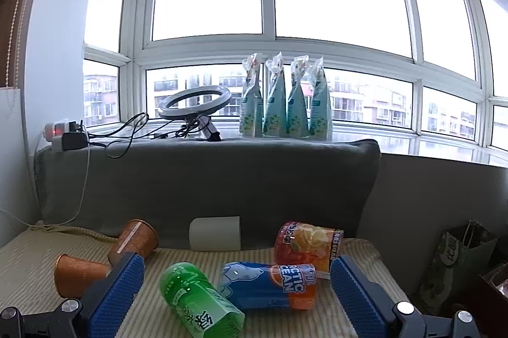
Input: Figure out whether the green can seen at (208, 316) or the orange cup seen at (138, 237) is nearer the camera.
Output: green can
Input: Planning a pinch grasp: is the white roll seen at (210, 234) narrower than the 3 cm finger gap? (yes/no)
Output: No.
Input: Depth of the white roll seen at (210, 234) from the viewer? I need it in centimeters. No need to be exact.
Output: 46
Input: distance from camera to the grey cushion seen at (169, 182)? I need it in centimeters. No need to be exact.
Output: 49
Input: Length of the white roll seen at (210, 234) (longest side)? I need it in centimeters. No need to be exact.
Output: 10
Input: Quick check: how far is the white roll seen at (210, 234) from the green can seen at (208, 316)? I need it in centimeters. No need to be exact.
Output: 23
